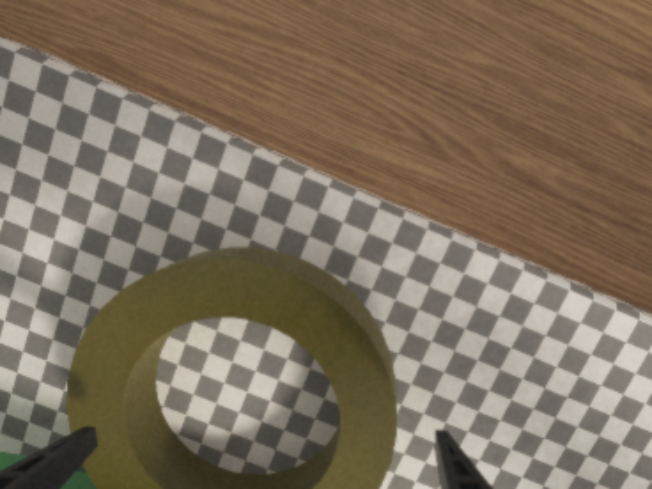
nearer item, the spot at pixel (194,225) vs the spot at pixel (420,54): the spot at pixel (194,225)
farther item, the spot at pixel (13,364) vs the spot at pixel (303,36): the spot at pixel (303,36)
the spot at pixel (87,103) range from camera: 17.8 cm
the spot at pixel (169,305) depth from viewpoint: 16.0 cm
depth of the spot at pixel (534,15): 90.5 cm
